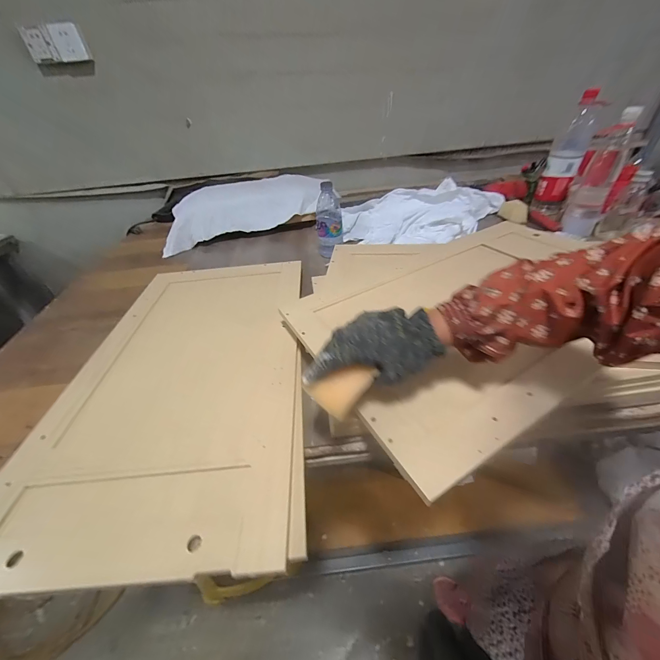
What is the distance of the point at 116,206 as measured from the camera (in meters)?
1.245

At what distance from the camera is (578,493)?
3.294 ft

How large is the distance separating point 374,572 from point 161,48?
72.68 inches

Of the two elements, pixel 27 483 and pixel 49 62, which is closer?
pixel 27 483

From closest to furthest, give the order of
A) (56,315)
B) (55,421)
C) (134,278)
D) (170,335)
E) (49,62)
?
(55,421) → (170,335) → (56,315) → (134,278) → (49,62)

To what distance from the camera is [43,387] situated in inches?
21.08

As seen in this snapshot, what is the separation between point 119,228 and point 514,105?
1.703m

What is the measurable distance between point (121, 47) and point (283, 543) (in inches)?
58.35

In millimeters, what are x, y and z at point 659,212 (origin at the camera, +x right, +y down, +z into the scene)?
(943, -336, 831)

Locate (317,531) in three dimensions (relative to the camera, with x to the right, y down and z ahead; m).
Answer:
(-0.044, 0.710, 1.024)

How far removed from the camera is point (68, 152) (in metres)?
1.145

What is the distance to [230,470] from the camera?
36.2 cm

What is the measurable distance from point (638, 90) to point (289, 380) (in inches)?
63.35

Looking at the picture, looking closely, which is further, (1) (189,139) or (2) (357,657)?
(1) (189,139)

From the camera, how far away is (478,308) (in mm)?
297

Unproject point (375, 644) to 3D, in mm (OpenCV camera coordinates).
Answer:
(130, 901, 832)

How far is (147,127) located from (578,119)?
1.459m

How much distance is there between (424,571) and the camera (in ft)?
3.060

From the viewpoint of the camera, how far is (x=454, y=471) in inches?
11.74

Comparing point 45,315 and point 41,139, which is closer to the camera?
point 45,315

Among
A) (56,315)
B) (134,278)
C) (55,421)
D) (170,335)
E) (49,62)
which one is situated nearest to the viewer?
(55,421)

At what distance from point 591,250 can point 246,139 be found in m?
1.307

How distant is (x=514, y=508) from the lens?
102.7 cm
